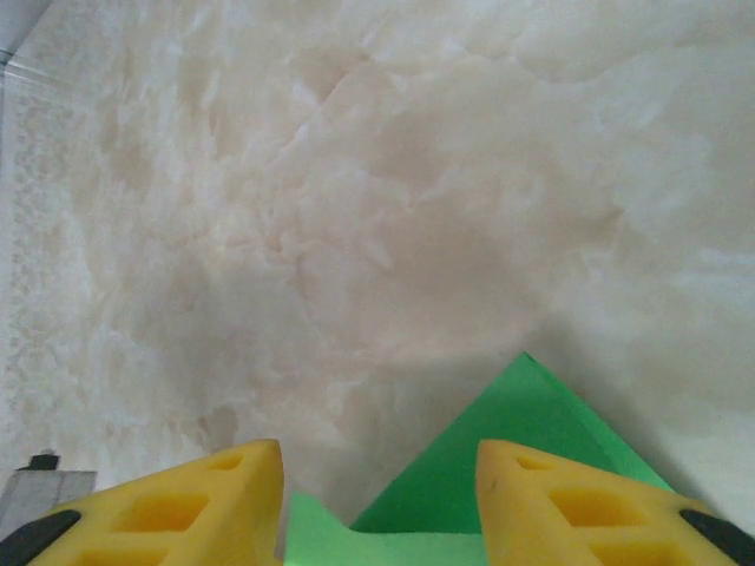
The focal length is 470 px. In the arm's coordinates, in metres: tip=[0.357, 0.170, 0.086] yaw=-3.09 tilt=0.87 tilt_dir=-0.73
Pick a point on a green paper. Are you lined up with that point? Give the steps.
Green paper: at (525, 407)
Going straight down, the gripper lands at: (521, 418)
Error right in the image ~ 0.000 m
Error up in the image ~ 0.004 m
Image right, in the arm's axes = (cos(yaw), sin(yaw)) = (cos(-3.09), sin(-3.09)) = (-0.999, -0.052)
Image up, in the arm's axes = (-sin(yaw), cos(yaw)) = (0.052, -0.999)
Move = error right * image right + error up * image up = 0.000 * (-0.999, -0.052) + 0.004 * (0.052, -0.999) = (0.000, -0.004) m
Goal = tip + move = (0.357, 0.170) + (0.000, -0.004) = (0.357, 0.166) m
Length of the move = sqrt(0.000**2 + (-0.004)**2) = 0.004 m
Lined up (within 0.02 m)? 0.004 < 0.02, so yes
